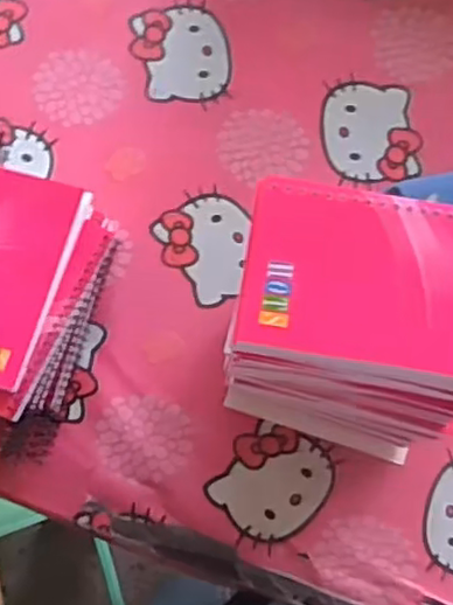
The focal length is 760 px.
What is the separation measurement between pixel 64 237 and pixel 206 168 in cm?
14.6

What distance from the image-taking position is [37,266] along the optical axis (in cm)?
47.5

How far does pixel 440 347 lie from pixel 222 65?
34.5cm

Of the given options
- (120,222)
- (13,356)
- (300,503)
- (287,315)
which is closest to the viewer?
(287,315)

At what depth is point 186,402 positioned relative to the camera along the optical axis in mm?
534

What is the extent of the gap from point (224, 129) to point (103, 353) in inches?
7.58

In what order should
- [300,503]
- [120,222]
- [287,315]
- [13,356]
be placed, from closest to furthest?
[287,315] → [13,356] → [300,503] → [120,222]

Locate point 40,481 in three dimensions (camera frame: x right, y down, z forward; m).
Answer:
(-0.126, 0.121, 0.508)

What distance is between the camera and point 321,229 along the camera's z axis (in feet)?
1.161

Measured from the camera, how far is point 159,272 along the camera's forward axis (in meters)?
0.560

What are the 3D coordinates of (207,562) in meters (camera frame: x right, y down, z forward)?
(-0.013, 0.176, 0.504)

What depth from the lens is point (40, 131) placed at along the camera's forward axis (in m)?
0.593

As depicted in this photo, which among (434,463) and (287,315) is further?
(434,463)

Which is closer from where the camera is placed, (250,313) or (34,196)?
(250,313)

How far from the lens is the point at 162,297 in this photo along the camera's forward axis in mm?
554

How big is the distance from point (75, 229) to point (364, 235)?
20.2cm

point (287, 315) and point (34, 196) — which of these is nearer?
point (287, 315)

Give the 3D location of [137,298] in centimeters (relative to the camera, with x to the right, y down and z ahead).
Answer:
(-6.4, -0.2, 55.4)

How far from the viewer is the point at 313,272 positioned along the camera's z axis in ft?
1.146

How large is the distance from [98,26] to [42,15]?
0.045 meters

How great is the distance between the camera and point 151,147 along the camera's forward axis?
59.0cm

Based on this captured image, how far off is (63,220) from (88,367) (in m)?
0.113

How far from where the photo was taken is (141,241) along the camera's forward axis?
56.8cm
